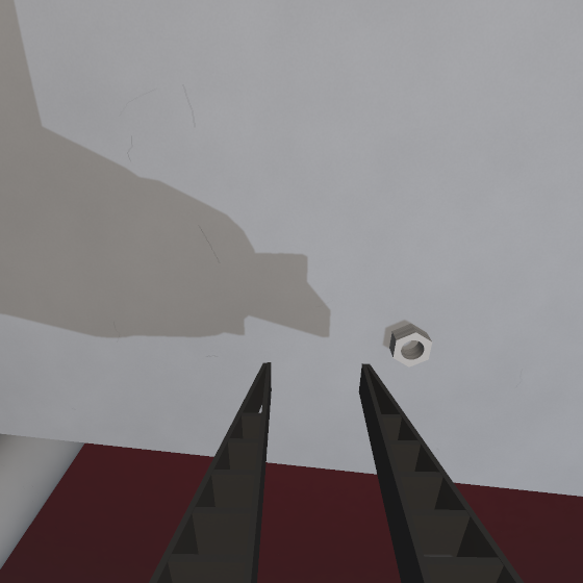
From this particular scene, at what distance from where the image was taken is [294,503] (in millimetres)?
1467

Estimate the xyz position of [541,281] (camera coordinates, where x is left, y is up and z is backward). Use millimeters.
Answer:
(-108, 4, -162)

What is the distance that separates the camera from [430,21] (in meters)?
0.125

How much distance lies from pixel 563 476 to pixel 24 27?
32.2 cm

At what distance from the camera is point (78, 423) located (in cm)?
20.3

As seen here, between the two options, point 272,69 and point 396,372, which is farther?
point 396,372

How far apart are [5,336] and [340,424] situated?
0.172 m

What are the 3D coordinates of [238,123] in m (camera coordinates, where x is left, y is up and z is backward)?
(0.020, 0.062, -0.139)

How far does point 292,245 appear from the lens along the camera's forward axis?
159mm

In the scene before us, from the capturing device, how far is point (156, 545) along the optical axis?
1.599m

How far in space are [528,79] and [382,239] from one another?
7.3 cm

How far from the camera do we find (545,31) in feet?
0.411

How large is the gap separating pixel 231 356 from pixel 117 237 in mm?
74

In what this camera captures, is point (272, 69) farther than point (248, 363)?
No

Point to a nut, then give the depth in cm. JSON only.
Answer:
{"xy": [410, 353], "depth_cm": 17.5}

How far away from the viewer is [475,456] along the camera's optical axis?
206 mm

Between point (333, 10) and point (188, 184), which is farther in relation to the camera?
point (188, 184)

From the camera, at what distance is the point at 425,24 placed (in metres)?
0.125
